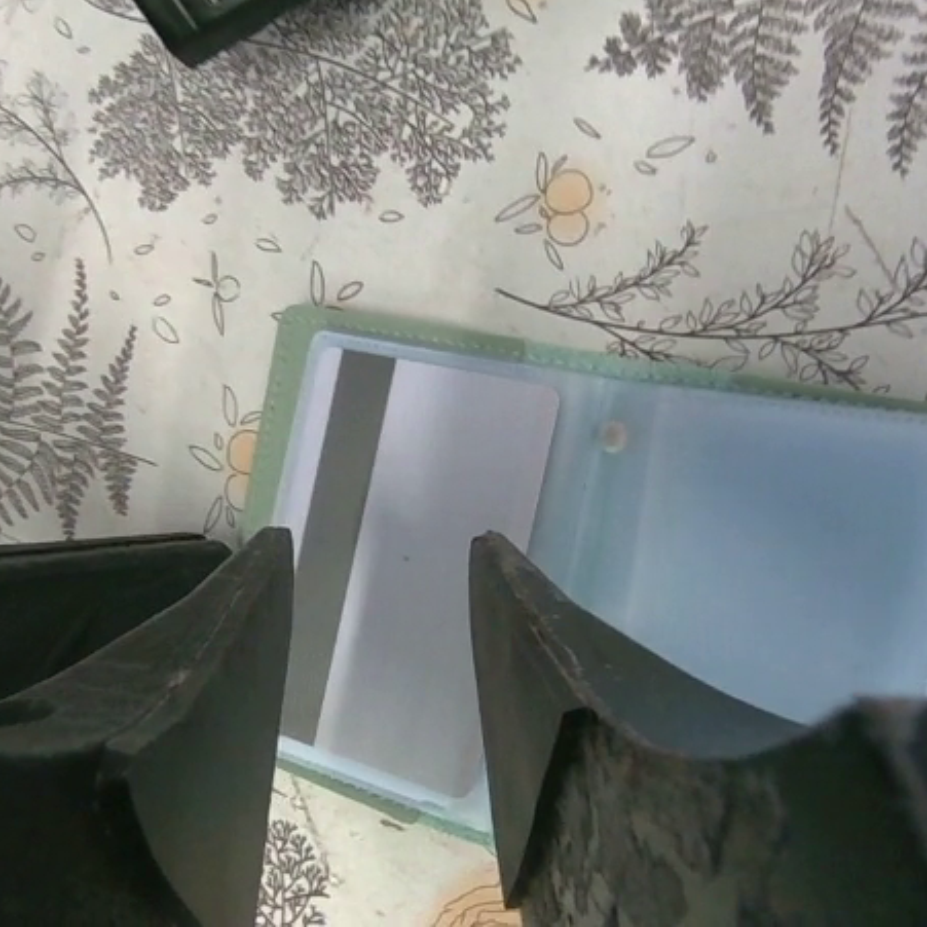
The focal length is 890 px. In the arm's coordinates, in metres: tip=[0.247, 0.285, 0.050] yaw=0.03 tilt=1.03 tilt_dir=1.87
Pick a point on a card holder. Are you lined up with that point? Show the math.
Card holder: at (821, 537)
Going straight down, the gripper lands at: (456, 549)
Error right in the image ~ 0.068 m
Error up in the image ~ 0.002 m
Image right, in the arm's axes = (cos(yaw), sin(yaw)) = (cos(0.03), sin(0.03)) = (1.000, 0.030)
Image up, in the arm's axes = (-sin(yaw), cos(yaw)) = (-0.030, 1.000)
Move = error right * image right + error up * image up = 0.068 * (1.000, 0.030) + 0.002 * (-0.030, 1.000) = (0.068, 0.004) m
Target = tip + move = (0.247, 0.285) + (0.068, 0.004) = (0.315, 0.289) m
Distance to move = sqrt(0.068**2 + 0.004**2) = 0.068 m
Lined up (within 0.02 m)? 0.068 >= 0.02, so no
